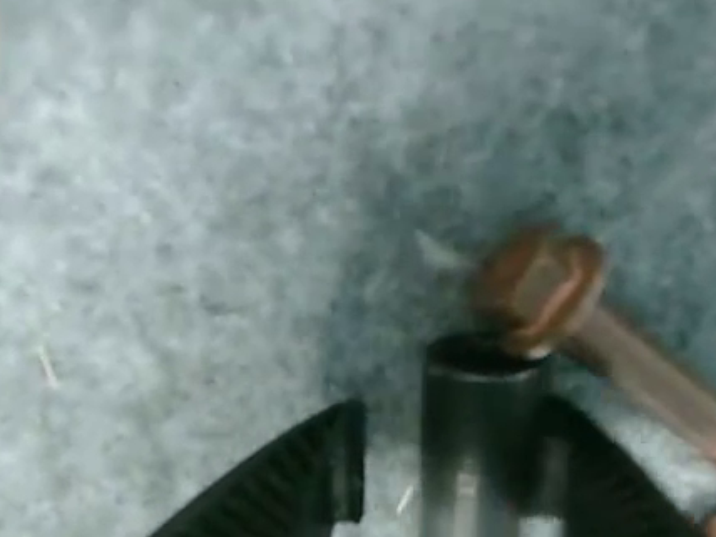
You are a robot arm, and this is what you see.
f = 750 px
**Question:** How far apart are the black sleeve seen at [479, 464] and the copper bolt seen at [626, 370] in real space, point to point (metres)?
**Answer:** The direct distance between the black sleeve seen at [479, 464] and the copper bolt seen at [626, 370] works out to 0.028 m.

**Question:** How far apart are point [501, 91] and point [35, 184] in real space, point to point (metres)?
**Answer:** The direct distance between point [501, 91] and point [35, 184] works out to 0.067 m.

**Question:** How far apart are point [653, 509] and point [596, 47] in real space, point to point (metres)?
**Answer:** The direct distance between point [653, 509] and point [596, 47] works out to 0.065 m.

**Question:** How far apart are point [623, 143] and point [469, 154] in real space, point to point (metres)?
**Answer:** The direct distance between point [623, 143] and point [469, 154] works out to 0.024 m.

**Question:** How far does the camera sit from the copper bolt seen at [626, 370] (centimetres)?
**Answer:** The copper bolt seen at [626, 370] appears at a camera distance of 11.4 cm.

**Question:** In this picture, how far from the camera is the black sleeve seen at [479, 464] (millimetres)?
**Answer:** The black sleeve seen at [479, 464] has a depth from the camera of 111 mm.

